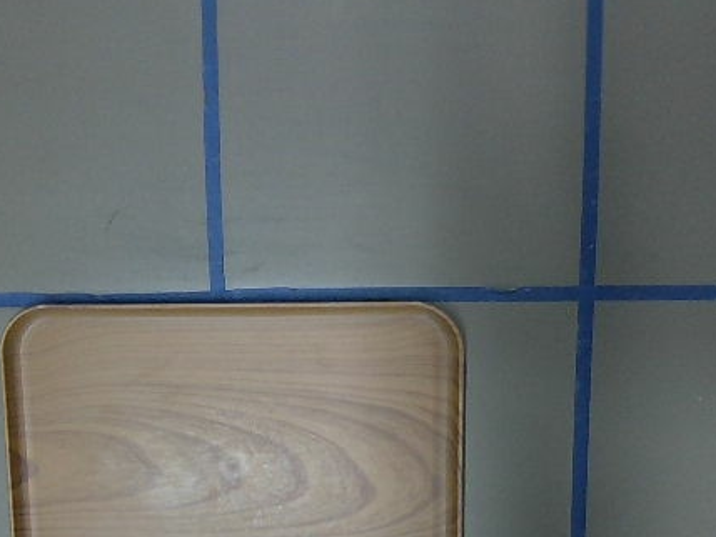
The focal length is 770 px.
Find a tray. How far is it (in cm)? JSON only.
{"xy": [242, 464], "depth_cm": 53.2}
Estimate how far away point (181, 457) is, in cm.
53.4
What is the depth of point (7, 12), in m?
0.50
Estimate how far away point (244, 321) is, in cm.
51.9
